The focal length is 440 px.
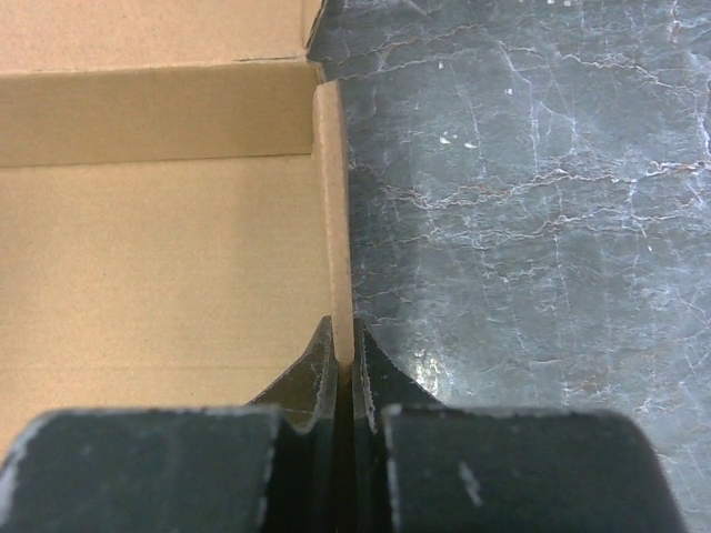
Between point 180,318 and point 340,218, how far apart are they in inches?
3.55

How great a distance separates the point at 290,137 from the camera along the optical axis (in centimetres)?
16.5

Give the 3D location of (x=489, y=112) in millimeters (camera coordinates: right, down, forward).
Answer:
(56, -64, 179)

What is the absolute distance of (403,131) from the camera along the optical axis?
0.179 metres

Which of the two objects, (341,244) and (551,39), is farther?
(551,39)

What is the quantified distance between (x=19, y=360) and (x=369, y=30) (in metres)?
0.195

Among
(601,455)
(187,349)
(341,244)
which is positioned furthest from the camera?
(187,349)

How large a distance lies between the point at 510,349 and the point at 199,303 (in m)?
0.123

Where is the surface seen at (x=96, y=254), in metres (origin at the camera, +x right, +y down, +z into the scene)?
(-0.103, -0.005, 0.172)

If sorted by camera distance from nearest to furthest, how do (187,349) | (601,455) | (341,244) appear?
(601,455) → (341,244) → (187,349)

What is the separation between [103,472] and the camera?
3.1 centimetres

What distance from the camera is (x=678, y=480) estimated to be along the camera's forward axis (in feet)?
0.536

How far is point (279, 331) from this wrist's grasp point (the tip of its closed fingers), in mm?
32

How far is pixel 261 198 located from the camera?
0.173m

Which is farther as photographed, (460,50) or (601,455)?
(460,50)

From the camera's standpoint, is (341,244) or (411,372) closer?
(341,244)

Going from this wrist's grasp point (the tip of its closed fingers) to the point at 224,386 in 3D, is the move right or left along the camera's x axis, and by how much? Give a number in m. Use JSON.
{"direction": "left", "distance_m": 0.047}

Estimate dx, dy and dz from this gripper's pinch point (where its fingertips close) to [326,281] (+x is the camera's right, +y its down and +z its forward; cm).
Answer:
(-0.9, -1.5, 1.9)

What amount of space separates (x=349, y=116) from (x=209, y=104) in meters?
0.058

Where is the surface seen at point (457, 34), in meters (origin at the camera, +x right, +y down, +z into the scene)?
(0.044, -0.099, 0.183)

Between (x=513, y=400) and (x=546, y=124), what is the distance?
0.369ft

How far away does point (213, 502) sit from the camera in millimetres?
30

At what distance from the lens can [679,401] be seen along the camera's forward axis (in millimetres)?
166

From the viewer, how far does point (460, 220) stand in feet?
0.574

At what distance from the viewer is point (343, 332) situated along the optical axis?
108 millimetres

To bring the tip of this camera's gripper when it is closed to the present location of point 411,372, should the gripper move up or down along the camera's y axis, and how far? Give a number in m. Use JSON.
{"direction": "down", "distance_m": 0.020}
